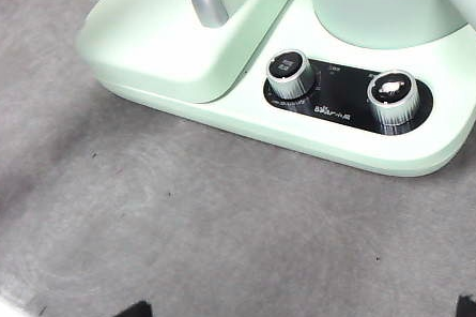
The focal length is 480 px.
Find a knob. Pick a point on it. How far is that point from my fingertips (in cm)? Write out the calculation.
Where the fingertips would meet: pixel (307, 315), depth ≈ 12.3 cm
Knob: pixel (291, 77), depth ≈ 35.4 cm
Ahead = object depth - fingertip depth = 35.4 - 12.3 = 23.1 cm
Right of the fingertips ≈ -1.0 cm
Down from the fingertips ≈ -11.9 cm
Distance = √(ahead² + right² + down²) = √(23.1² + (-1.0)² + (-11.9)²) = 26.0 cm
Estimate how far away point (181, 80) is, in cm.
37.9
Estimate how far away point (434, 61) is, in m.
0.347
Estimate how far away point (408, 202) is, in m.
0.362
